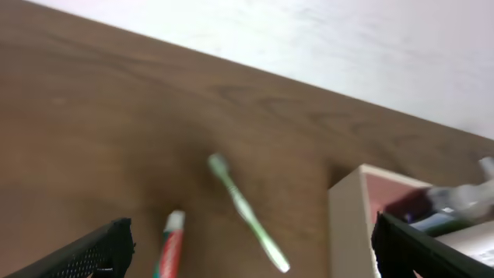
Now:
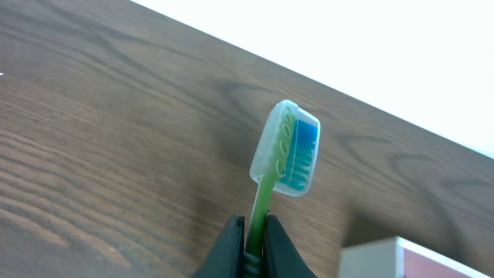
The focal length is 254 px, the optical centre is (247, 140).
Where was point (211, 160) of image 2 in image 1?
[225, 142]
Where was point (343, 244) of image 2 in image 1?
[327, 187]
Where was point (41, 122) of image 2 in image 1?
[98, 129]
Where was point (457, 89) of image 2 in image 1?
[389, 70]
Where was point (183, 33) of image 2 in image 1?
[183, 52]
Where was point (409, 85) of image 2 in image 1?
[357, 72]
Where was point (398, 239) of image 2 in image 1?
[361, 167]
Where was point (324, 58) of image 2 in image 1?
[293, 60]
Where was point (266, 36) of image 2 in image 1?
[248, 48]
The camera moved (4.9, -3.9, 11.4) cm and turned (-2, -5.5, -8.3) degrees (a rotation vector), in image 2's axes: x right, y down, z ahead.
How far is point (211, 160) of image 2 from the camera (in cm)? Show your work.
Same point in image 1: (225, 142)
Lens distortion: small
Corrected for the turn = (225, 142) rotated by (2, 5.5, 8.3) degrees = (250, 132)
Shift in x = 250 − 211 = 39 px
Pixels from centre = 250 − 247 = 3 px
Depth = (focal length × move right − pixels from centre × move ahead) ÷ shift = (254 × 4.9 − 3 × 11.4) ÷ 39 = (1244.6 − 34.2) ÷ 39 = 1210.4 ÷ 39 = 31.0 cm
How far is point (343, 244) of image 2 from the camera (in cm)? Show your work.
Same point in image 1: (327, 187)
Lens distortion: small
Corrected for the turn = (327, 187) rotated by (2, 5.5, 8.3) degrees = (347, 192)
Shift in y = 192 − 244 = -52 px
Pixels from centre = 192 − 140 = 52 px
Depth = (focal length × move down − pixels from centre × move ahead) ÷ shift = (254 × (-3.9) − 52 × 11.4) ÷ (-52) = (-990.6 − 592.8) ÷ (-52) = -1583.4 ÷ (-52) = 30.5 cm
